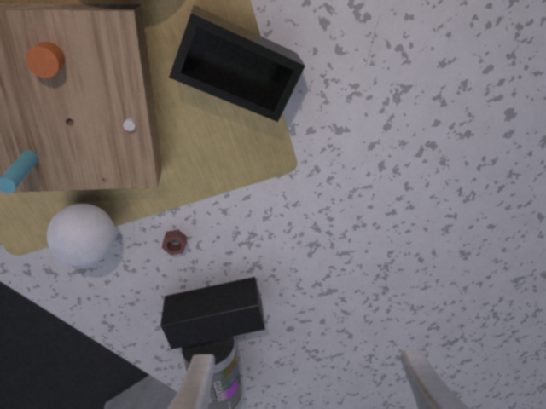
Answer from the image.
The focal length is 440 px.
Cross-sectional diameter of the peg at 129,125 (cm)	1.0
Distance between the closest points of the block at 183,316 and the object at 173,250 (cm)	7.0
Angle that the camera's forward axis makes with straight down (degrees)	32
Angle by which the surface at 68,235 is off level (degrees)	35
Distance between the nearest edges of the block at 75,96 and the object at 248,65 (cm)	2.3
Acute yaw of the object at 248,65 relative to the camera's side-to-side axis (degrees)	25
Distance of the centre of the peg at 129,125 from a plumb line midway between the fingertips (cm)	11.4
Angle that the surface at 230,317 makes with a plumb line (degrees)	90
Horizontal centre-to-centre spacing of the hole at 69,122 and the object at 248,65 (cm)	15.9
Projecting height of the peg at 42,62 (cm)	1.8
